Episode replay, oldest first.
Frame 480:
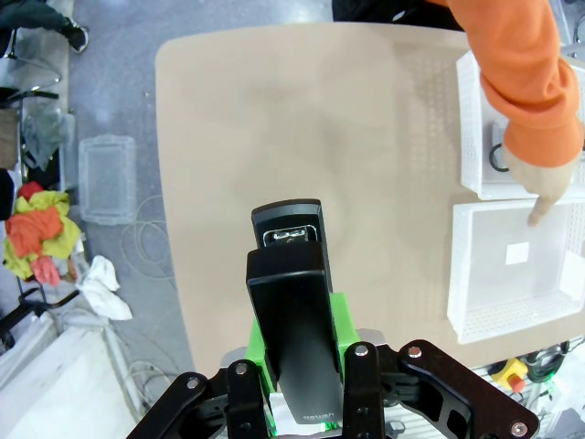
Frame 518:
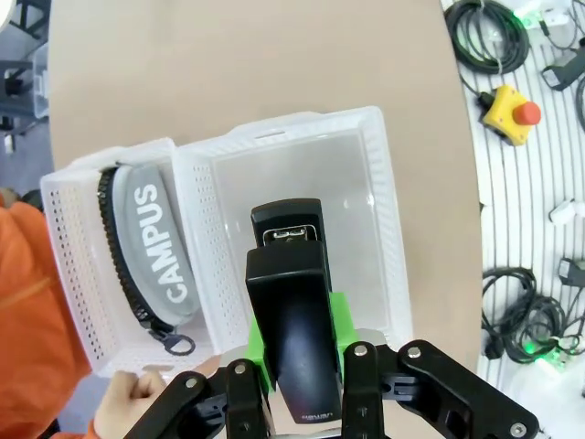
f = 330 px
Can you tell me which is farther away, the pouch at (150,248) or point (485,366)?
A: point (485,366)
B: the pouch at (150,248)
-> A
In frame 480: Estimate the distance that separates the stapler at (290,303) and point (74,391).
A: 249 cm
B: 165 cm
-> B
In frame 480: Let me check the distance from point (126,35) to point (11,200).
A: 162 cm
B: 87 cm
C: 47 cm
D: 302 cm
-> B
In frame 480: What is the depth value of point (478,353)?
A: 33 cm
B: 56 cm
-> B
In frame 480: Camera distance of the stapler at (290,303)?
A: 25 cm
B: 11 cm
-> B
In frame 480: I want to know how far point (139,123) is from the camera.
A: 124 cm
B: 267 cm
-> A
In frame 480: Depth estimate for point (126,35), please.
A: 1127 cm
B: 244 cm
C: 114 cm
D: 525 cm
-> C
